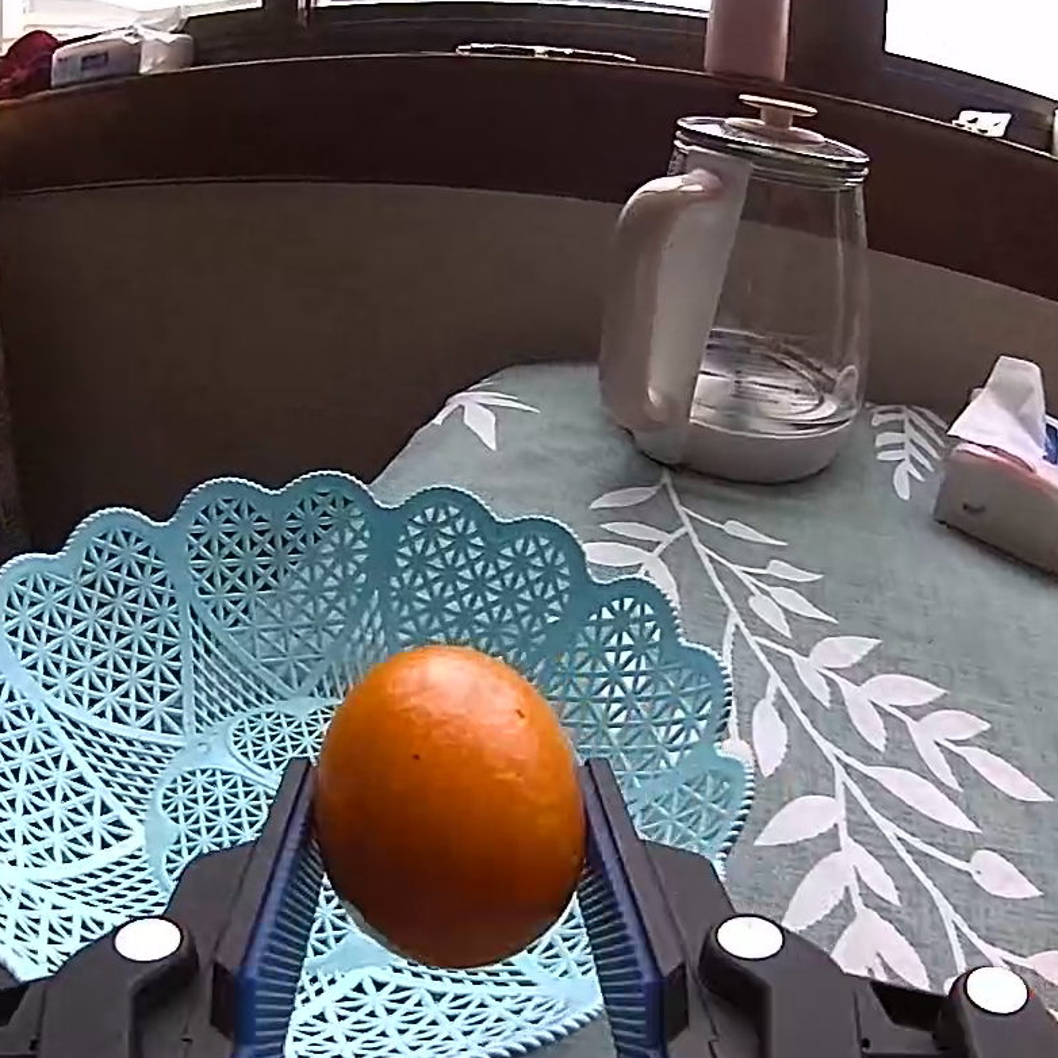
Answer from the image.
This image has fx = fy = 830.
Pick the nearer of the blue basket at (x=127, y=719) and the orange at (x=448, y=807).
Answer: Should be the orange.
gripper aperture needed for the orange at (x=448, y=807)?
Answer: It measures about 3.5 centimetres.
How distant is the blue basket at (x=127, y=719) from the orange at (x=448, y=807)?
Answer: They're about 18.3 centimetres apart.
